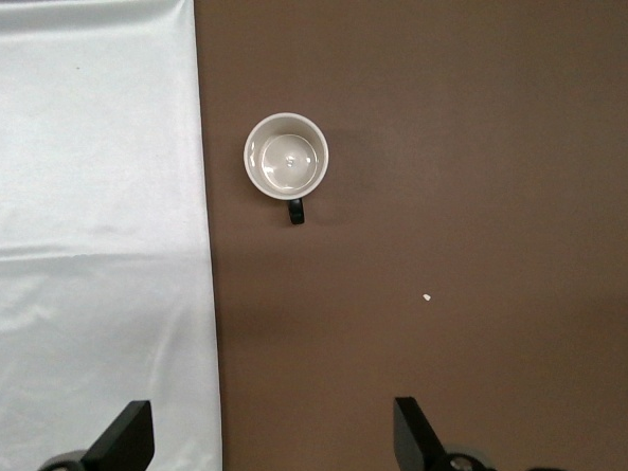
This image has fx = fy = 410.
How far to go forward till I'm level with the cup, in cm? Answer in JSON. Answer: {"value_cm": 39.5}
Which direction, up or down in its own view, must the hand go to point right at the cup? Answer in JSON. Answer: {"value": "up"}
